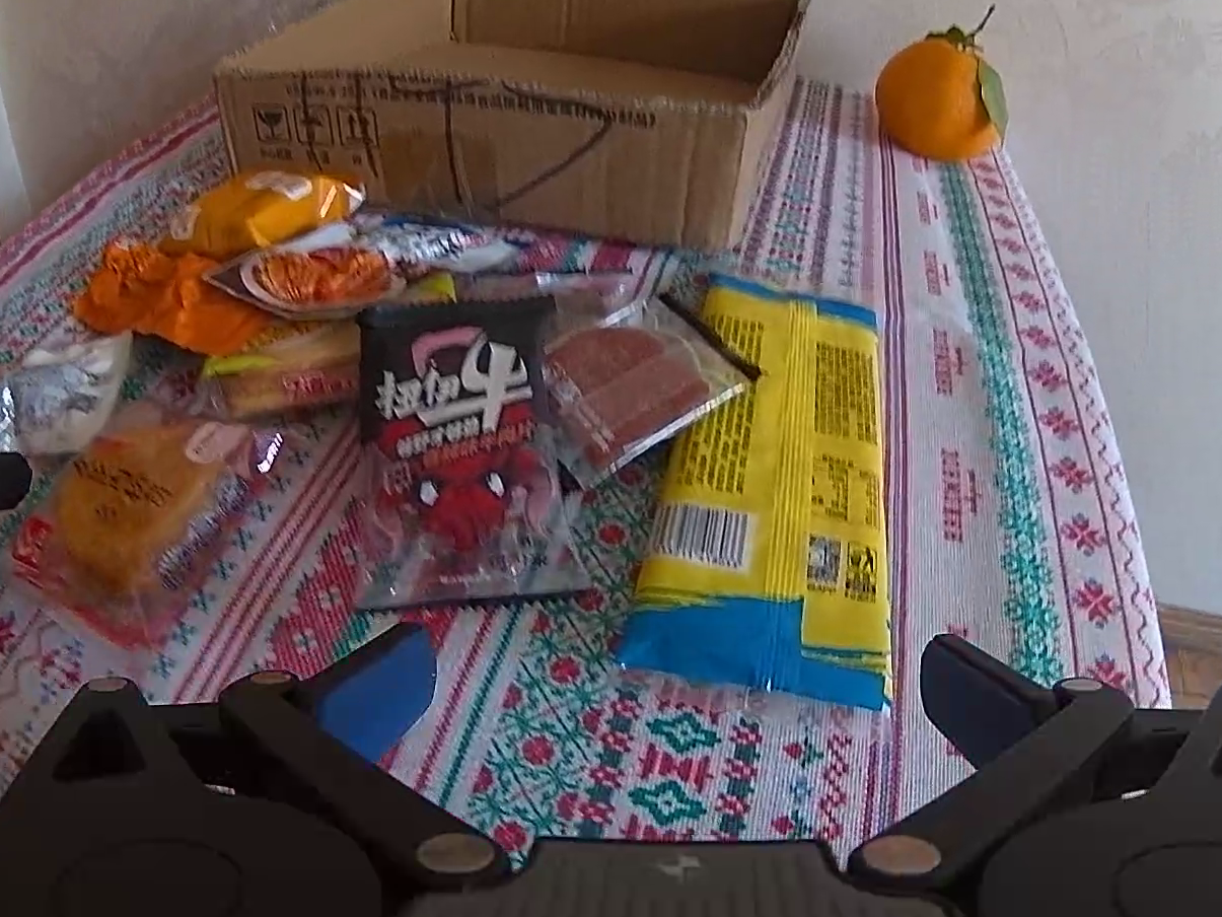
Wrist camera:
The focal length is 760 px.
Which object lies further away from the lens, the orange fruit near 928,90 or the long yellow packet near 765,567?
The orange fruit is farther.
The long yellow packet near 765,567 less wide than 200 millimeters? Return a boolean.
true
